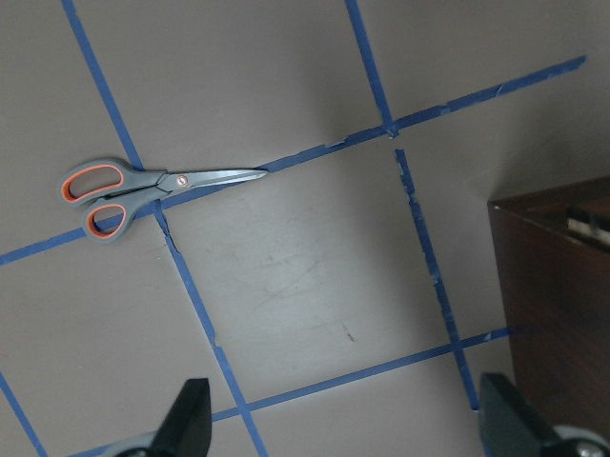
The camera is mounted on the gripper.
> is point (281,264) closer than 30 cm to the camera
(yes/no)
no
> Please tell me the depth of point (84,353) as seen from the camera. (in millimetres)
469
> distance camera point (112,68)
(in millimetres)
401
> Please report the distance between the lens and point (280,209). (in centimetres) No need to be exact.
43
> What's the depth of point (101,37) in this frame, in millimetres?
395
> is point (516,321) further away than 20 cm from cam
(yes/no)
yes
